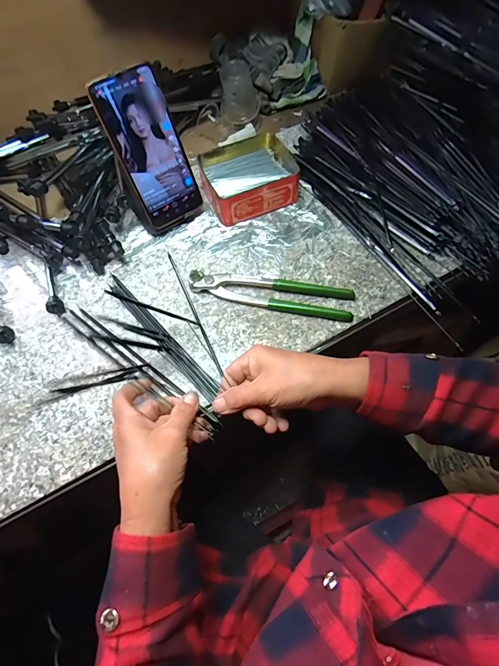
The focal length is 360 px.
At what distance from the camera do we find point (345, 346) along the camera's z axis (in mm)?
829

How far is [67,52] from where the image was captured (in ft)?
1.893

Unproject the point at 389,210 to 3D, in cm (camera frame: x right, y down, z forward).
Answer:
(19.0, -16.6, 48.3)

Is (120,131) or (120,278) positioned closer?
(120,131)

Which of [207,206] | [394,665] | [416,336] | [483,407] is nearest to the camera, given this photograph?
[394,665]

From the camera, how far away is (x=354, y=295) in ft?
1.427

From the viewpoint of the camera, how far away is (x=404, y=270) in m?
0.458

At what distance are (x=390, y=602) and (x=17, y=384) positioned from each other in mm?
412

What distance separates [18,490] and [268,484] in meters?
0.355

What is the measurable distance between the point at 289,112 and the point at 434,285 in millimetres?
446

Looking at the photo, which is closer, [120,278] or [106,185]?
[120,278]

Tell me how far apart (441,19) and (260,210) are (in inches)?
14.84

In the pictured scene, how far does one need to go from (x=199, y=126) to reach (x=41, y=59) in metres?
0.262

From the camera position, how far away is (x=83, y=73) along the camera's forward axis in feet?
1.989

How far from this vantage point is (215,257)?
0.477 m

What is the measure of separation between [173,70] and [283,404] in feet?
2.192

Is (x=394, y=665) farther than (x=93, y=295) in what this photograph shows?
No

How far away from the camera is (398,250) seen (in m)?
0.466

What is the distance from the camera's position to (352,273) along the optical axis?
459 millimetres

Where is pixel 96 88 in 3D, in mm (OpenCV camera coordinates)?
(-162, -259, 378)

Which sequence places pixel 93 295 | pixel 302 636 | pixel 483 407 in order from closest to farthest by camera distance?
pixel 302 636
pixel 483 407
pixel 93 295

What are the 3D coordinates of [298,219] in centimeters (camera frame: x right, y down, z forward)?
(6.9, -16.1, 50.3)

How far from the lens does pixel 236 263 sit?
18.55 inches
